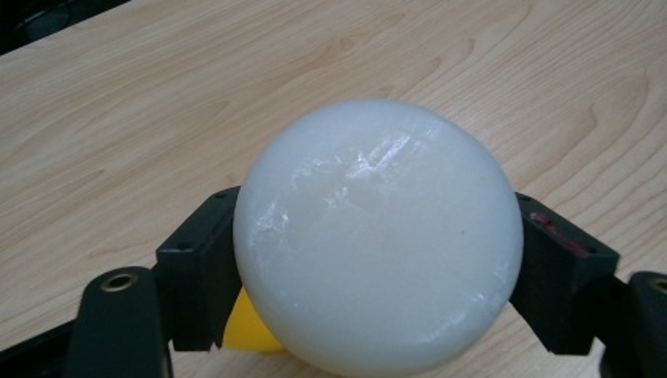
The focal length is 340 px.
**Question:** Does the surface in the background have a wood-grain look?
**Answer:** Yes, it has a light wood-grain pattern.

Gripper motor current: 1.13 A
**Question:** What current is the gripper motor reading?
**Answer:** 1.13 A

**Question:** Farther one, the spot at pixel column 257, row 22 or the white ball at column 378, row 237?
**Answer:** the spot at pixel column 257, row 22

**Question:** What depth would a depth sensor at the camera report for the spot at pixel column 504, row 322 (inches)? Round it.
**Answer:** 7 inches

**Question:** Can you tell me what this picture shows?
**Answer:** A dark gripper has a smooth, round white object between its jaws above a light wood-grain surface, with part of something yellow visible behind it.

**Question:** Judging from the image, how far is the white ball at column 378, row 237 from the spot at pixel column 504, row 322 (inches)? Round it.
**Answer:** 6 inches

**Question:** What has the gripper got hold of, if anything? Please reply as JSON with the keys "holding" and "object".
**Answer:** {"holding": true, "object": "smooth, round white object"}

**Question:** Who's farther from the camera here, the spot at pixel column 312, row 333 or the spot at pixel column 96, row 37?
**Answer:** the spot at pixel column 96, row 37

